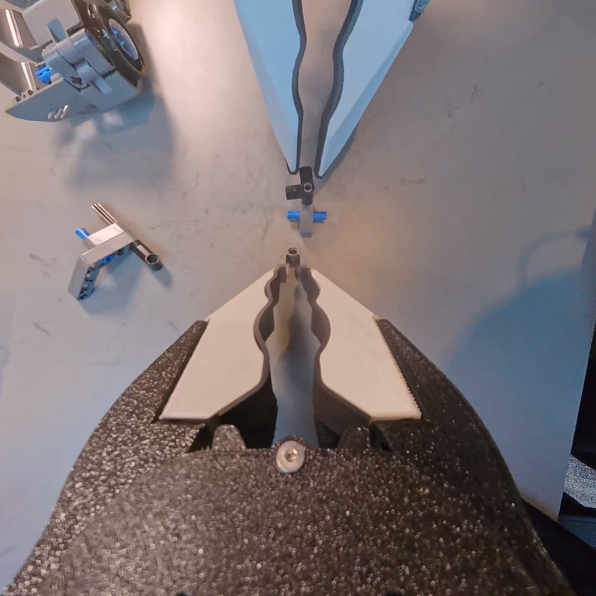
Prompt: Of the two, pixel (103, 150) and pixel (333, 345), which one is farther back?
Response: pixel (103, 150)

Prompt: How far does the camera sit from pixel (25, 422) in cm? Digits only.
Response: 15.0

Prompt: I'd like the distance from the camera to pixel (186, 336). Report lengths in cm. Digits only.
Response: 8.8

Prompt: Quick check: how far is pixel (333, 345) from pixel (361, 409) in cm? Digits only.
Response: 2.4

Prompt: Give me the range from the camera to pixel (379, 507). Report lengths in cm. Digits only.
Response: 4.5

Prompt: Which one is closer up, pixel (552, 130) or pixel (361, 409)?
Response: pixel (361, 409)

